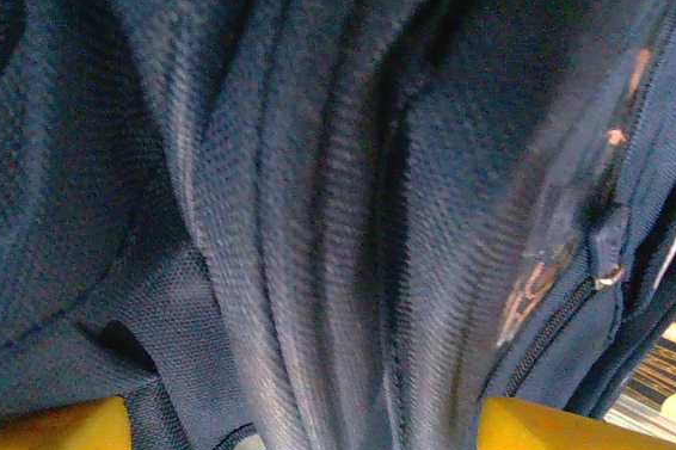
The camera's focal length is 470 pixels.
How would the gripper need to translate, in its own coordinates, for its tips to touch the large backpack at pixel (308, 205)?
right by 0.1 centimetres / up by 4.7 centimetres / back by 0.5 centimetres
